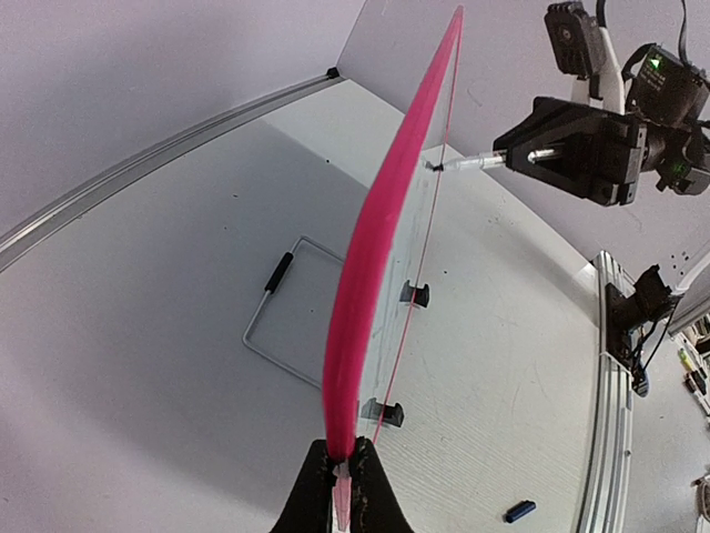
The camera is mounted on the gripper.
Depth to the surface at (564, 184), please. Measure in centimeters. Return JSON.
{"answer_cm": 24.0}
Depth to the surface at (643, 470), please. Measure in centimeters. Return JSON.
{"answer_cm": 41.3}
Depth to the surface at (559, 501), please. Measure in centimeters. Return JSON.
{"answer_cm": 35.3}
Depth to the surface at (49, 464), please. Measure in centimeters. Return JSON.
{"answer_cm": 20.8}
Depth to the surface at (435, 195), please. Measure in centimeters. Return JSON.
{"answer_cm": 61.7}
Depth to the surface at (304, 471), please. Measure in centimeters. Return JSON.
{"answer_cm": 7.5}
